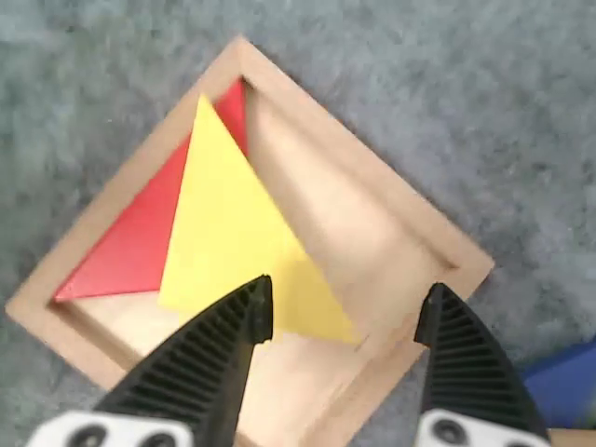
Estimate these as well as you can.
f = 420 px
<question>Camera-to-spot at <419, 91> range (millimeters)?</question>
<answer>161 mm</answer>
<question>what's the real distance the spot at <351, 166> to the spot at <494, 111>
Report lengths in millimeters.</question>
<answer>62 mm</answer>
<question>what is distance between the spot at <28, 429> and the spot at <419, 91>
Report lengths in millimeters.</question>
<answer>192 mm</answer>
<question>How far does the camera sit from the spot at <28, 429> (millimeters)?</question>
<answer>155 mm</answer>
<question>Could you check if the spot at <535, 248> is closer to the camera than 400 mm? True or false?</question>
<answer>true</answer>
